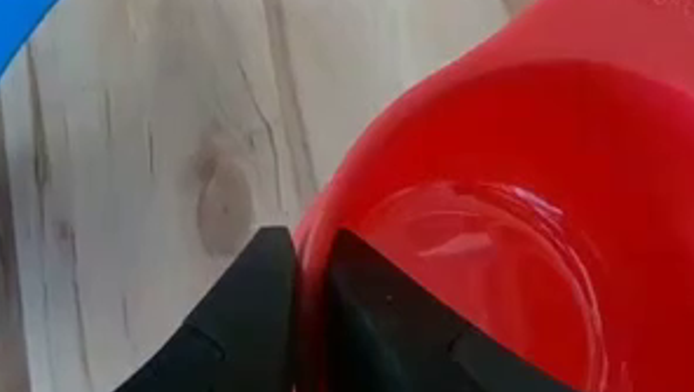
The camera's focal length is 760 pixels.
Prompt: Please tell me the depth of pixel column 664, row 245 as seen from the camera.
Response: Maybe 12.9 cm.

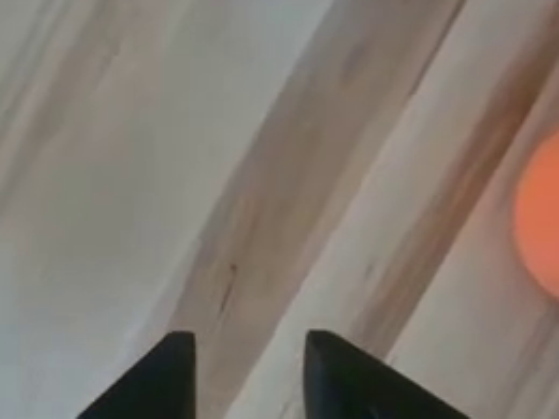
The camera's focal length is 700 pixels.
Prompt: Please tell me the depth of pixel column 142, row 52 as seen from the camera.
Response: Maybe 24.7 cm.

